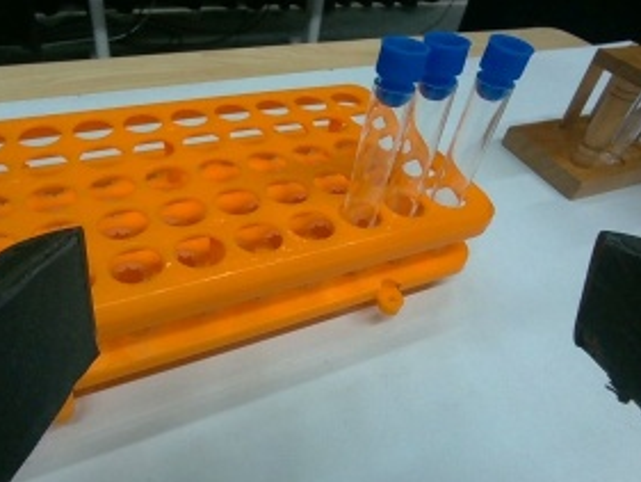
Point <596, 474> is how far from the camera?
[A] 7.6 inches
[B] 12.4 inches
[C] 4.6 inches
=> [A]
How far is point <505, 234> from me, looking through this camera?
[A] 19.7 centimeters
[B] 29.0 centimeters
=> [B]
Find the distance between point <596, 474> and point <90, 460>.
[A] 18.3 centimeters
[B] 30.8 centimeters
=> [A]
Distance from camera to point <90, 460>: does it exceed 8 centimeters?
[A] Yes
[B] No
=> [A]
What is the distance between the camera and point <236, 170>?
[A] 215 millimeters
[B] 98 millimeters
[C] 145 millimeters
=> [A]
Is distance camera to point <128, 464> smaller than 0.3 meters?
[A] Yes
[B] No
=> [A]
